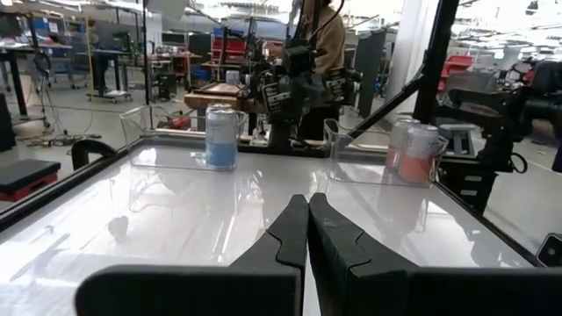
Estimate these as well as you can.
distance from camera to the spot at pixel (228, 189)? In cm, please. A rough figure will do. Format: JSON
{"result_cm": 55}
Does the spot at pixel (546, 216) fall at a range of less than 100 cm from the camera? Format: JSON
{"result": false}
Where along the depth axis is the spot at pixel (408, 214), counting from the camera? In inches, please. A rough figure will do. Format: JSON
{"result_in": 20}
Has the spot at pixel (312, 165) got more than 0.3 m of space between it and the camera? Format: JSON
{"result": true}
